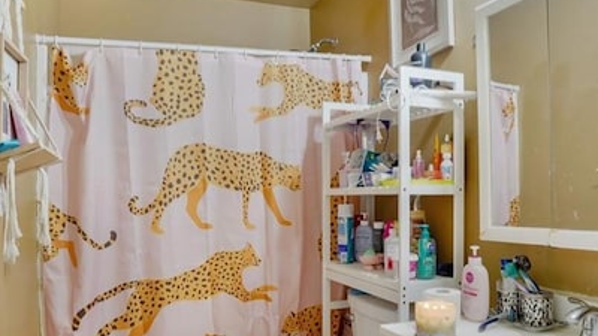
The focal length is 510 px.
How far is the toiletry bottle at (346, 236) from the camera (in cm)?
217.2
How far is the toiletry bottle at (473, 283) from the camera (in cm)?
147.8
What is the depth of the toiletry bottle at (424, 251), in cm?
176.4
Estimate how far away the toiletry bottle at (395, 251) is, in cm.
182.3
